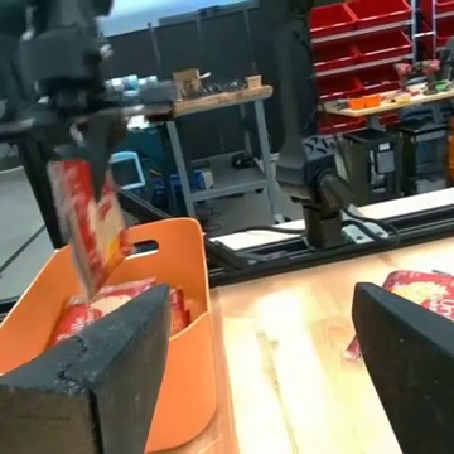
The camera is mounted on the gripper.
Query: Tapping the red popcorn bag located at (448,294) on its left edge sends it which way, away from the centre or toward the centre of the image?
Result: away from the centre
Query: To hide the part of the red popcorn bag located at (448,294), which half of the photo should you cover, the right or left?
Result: right
